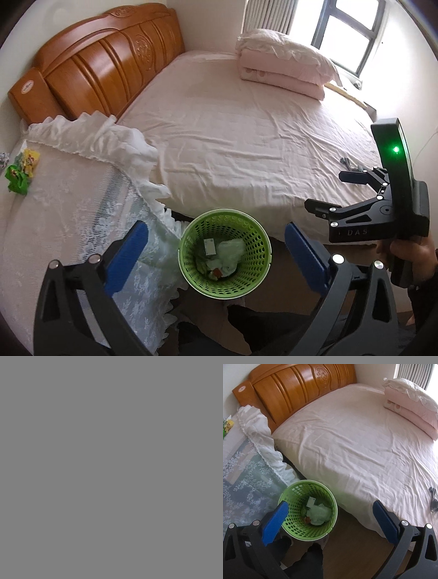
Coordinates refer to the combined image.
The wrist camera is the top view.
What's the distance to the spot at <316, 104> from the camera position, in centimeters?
94.8 cm from the camera.

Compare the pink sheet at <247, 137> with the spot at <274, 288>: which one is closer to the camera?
The pink sheet at <247, 137> is closer to the camera.

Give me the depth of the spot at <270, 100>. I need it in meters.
The camera is 0.876 m from the spot at <270, 100>.

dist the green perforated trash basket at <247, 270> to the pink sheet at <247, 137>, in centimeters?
Straight line: 53.2 cm.

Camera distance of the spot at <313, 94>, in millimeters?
It's about 939 mm away.

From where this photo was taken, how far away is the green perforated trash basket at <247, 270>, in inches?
The depth is 20.7 in.

